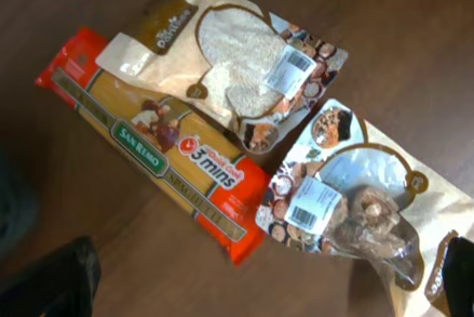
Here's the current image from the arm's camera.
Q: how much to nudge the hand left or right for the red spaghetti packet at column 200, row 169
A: 7.4 cm to the left.
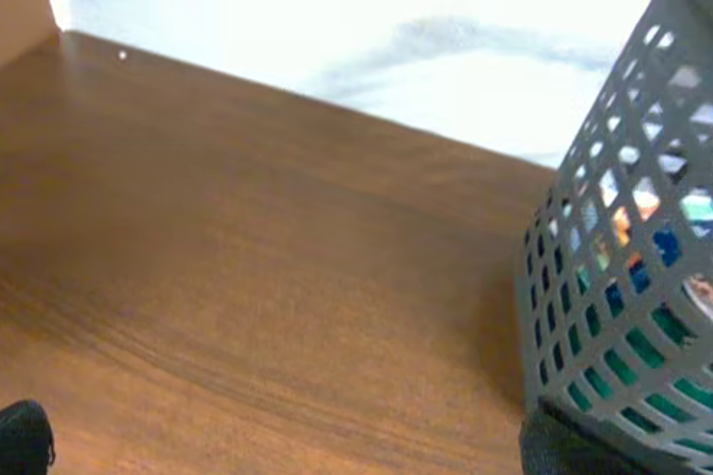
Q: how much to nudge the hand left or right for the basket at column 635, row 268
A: 18.2 cm to the right.
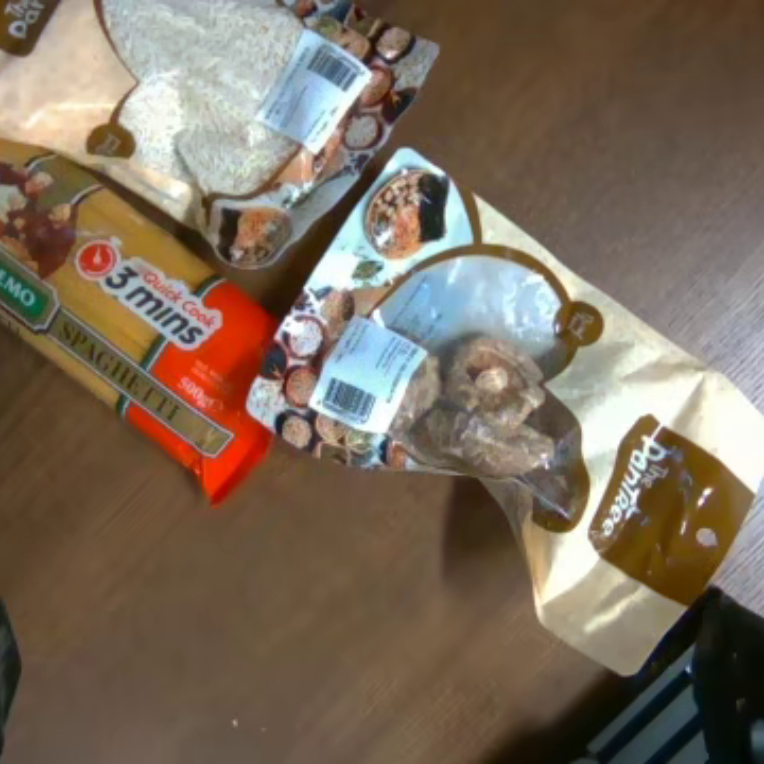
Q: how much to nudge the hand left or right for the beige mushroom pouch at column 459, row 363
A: 4.7 cm to the right.
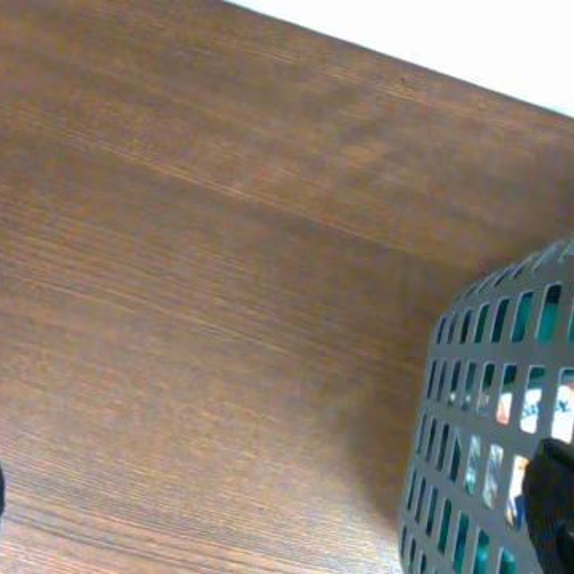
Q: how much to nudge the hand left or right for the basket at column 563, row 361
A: 10.0 cm to the right.
